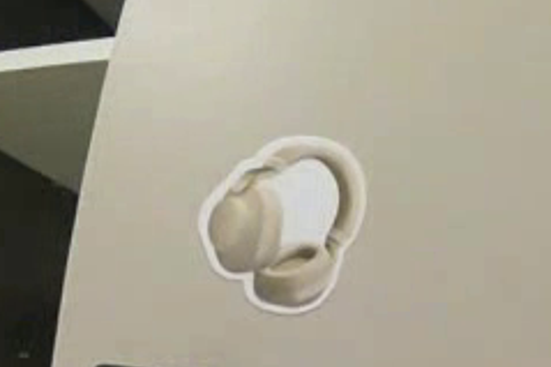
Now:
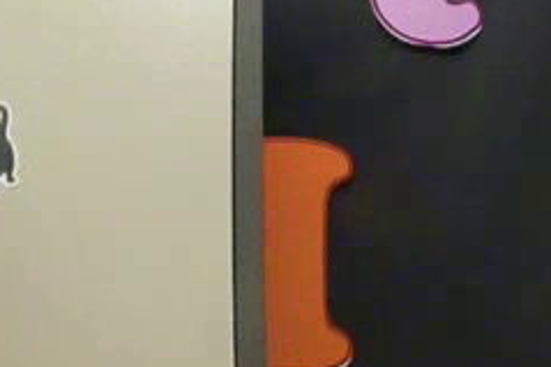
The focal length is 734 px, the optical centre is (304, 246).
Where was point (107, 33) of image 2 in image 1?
out of view
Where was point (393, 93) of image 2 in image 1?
out of view
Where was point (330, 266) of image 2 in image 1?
out of view
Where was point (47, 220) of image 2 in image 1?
out of view
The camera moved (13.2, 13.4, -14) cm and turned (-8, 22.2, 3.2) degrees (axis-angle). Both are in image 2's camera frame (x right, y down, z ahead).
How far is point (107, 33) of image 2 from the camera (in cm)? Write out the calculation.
Match in image 1: out of view, so can't triangulate
Depth ≈ 37.5 cm
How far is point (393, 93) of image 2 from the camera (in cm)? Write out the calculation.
Match in image 1: out of view, so can't triangulate
Depth ≈ 84.2 cm
